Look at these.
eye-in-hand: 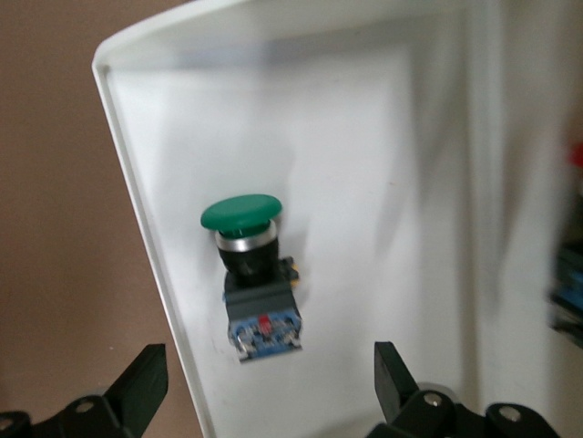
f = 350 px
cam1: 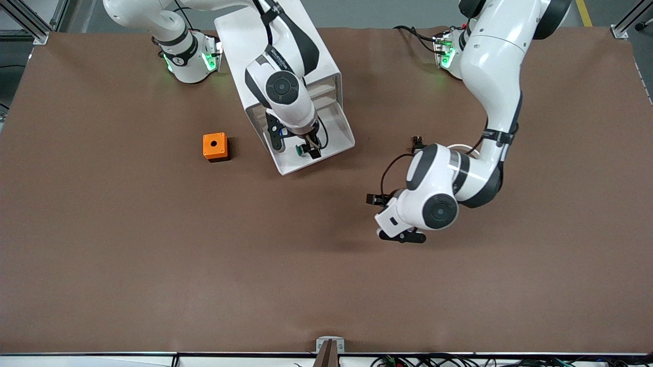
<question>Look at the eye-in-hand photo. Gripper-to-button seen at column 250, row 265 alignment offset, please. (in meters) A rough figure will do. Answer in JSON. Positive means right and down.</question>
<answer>{"right_m": -0.01, "down_m": -0.03}</answer>
